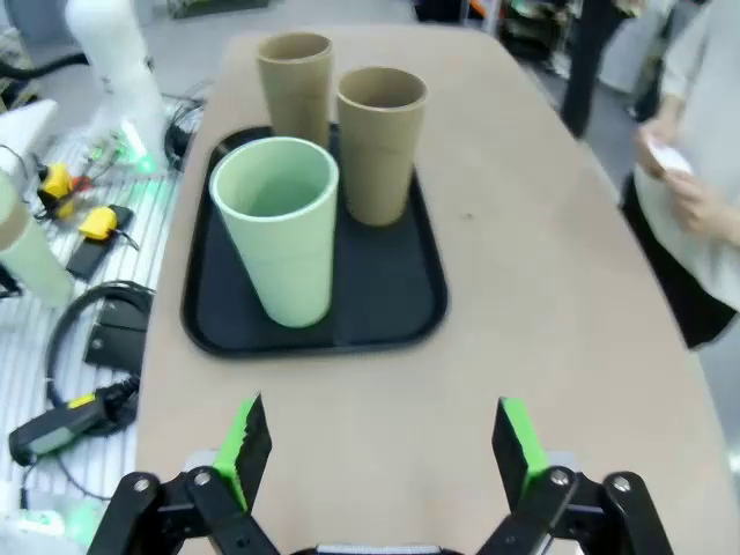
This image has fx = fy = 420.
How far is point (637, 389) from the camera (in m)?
0.370
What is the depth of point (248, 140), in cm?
53.8
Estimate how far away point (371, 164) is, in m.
0.384
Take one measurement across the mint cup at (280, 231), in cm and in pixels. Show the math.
Actual size ≈ 8.0 cm
Edge pixels: (225, 228), (334, 235)
Apparent size = √((334 - 225)² + (235 - 228)²) = 109 px
